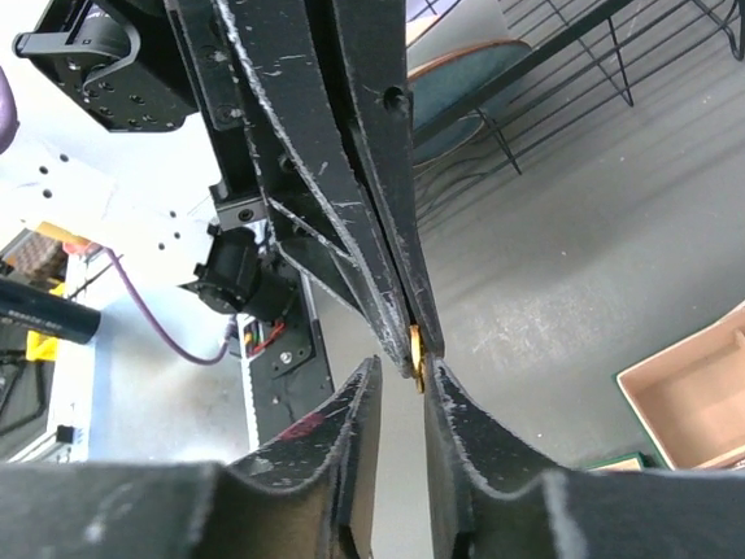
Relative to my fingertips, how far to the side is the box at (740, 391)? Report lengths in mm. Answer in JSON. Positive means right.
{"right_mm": 236}

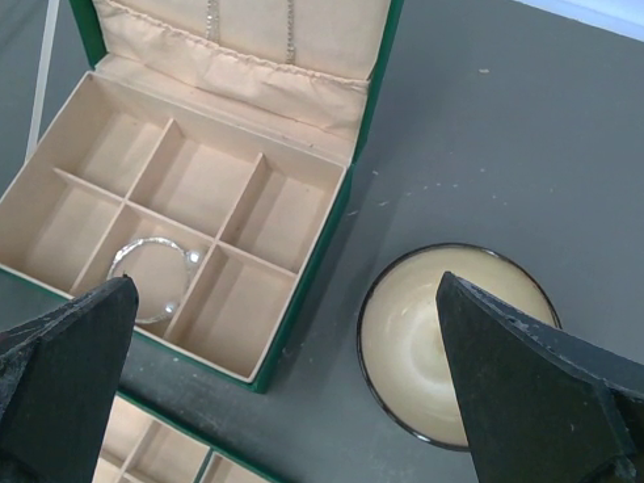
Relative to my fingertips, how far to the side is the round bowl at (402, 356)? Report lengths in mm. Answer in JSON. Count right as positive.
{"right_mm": 78}

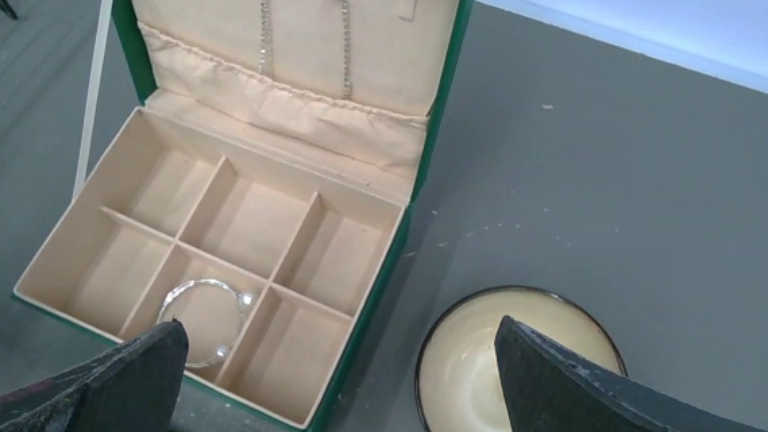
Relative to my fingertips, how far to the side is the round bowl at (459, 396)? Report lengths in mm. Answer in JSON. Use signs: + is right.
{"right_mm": 77}

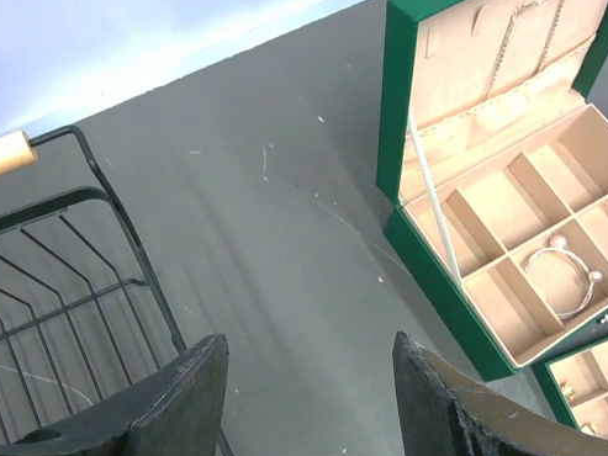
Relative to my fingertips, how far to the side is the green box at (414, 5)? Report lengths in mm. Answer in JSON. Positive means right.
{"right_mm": 62}

